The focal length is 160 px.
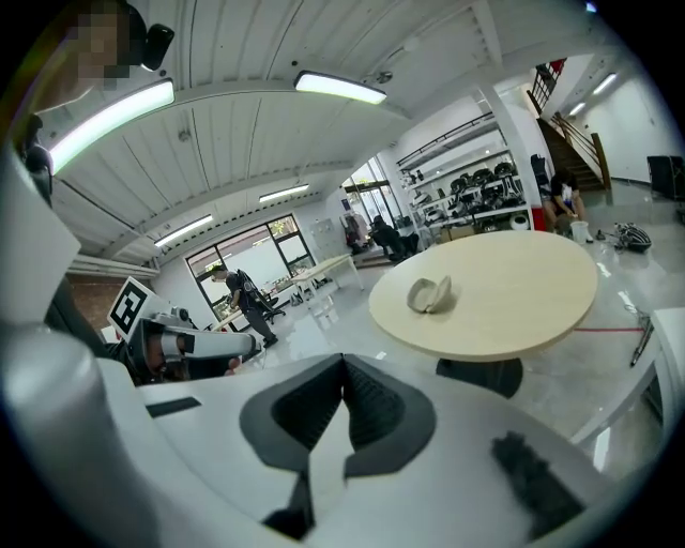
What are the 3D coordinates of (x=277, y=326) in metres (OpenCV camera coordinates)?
(-1.474, 1.094, 3.267)

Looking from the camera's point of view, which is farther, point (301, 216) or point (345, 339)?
point (301, 216)

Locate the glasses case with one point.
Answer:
(430,294)

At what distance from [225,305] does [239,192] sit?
10.706 ft

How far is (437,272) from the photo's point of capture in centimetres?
71.6

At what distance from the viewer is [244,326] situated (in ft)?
13.839

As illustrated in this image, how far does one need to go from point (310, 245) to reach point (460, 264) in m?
4.973

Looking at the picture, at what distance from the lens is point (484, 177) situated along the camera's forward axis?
1695 mm

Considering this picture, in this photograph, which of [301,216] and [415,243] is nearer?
[415,243]

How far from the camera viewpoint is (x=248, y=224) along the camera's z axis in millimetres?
4272

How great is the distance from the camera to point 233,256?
4173 millimetres

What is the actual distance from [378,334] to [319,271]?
4.680ft

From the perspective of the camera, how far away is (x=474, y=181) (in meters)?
1.825

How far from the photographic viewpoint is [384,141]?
294.0 centimetres

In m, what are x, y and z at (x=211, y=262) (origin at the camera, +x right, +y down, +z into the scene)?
(-3.847, -0.397, 3.838)

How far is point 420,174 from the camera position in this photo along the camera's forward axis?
258.6 cm

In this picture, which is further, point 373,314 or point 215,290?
point 215,290

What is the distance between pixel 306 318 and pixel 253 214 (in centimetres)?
349.5
